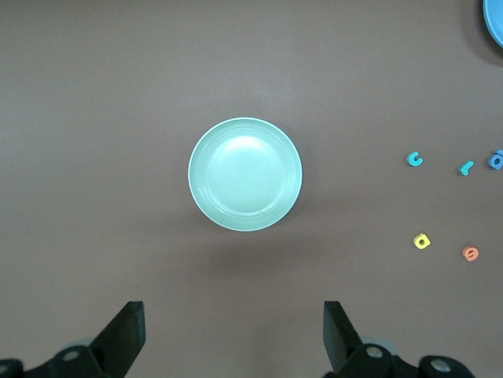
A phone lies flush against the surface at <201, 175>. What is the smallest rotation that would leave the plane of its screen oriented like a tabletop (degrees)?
33°
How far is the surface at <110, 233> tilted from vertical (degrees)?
90°
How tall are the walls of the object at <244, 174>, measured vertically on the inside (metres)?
0.02m
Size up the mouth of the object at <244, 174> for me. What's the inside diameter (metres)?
0.19m
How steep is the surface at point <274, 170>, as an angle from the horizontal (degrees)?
2°
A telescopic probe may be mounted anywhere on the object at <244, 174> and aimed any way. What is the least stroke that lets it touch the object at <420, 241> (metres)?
0.24m
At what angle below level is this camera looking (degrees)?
82°
